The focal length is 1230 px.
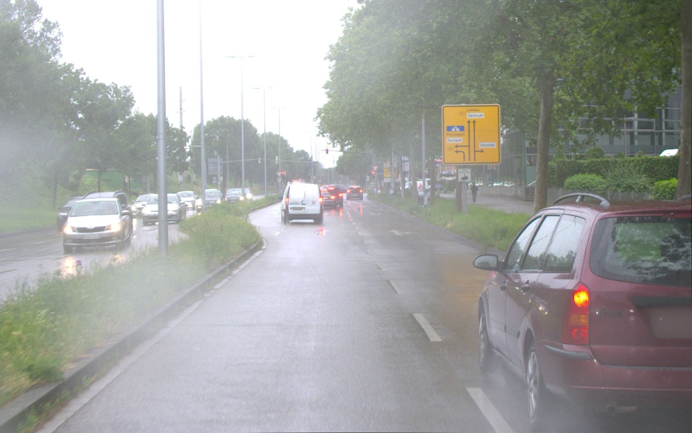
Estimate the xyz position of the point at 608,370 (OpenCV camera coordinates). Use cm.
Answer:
(140, 83, 654)

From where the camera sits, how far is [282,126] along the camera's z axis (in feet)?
181

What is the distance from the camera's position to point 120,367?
10465 millimetres

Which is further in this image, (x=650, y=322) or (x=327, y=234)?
(x=327, y=234)

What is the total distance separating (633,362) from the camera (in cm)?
652

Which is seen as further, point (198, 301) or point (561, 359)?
point (198, 301)

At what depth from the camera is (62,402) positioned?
850 cm

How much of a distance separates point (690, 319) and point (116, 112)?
7071cm

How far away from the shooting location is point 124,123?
78031 millimetres

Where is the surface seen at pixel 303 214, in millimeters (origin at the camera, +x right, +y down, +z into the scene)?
(-1787, 109, 55245)

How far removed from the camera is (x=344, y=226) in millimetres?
55400

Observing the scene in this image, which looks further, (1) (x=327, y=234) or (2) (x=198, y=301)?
(1) (x=327, y=234)

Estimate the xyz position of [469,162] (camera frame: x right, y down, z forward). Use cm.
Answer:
(621, -246, 6125)

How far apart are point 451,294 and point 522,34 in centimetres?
2017

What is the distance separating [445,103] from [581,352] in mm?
55939

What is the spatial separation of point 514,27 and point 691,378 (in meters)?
32.1

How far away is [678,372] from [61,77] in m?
58.2

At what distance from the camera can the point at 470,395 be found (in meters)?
9.18

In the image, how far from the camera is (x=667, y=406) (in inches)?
255

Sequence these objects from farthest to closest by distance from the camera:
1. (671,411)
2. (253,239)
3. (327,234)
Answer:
(327,234)
(253,239)
(671,411)

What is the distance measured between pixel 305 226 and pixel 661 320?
49.0 m

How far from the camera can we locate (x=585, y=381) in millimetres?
6494

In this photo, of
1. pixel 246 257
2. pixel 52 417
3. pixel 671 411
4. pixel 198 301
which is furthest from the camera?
pixel 246 257
